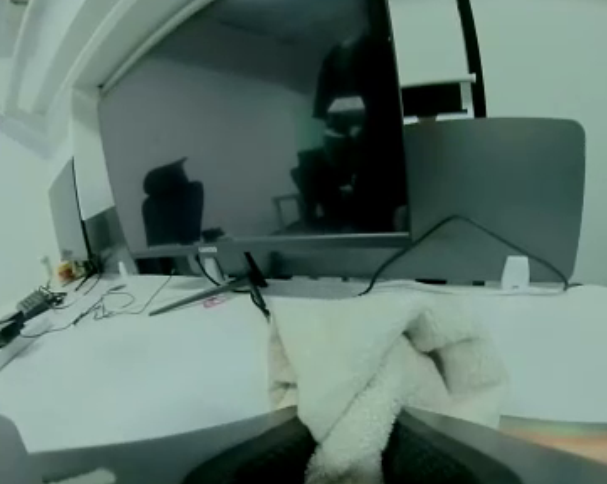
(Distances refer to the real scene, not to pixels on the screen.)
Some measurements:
1. How far does the point at [222, 197] sit from the point at [232, 89]?
roughly 0.129 m
2. What is the depth value of the point at [422, 215]?
roughly 0.298 m
3. depth from camera for the point at [214, 254]
roughly 0.366 m
4. Between the point at [476, 73] and the point at [303, 451], how far is it?
roughly 0.569 m
5. Which one is deeper in the image, the point at [232, 89] or the point at [303, 451]?
the point at [232, 89]
6. Quick one: depth of the point at [209, 264]?
roughly 0.514 m
7. How much distance separates the camera from the point at [222, 197]?
roughly 0.333 m
